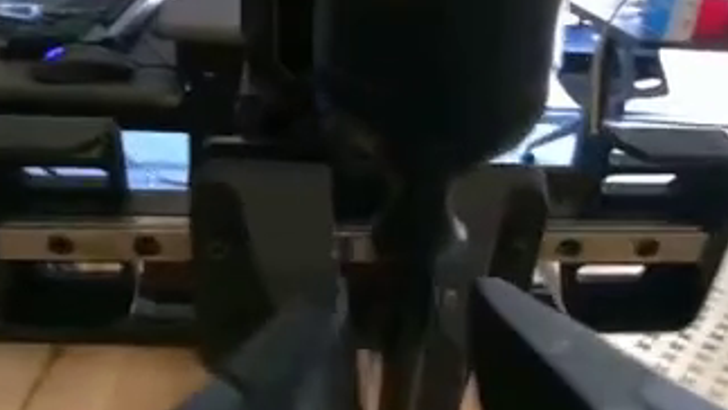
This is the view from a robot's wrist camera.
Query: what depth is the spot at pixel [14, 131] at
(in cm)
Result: Close to 16.6 cm.
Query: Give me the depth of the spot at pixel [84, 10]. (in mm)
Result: It's roughly 1069 mm from the lens.
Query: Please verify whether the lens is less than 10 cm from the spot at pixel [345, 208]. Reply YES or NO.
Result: NO
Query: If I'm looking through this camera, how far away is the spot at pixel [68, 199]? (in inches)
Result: It's roughly 6.8 in from the lens.
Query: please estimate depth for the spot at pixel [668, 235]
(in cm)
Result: About 18.3 cm from the camera.
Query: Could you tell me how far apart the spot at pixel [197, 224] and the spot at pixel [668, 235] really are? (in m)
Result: Around 0.114 m, point to point.
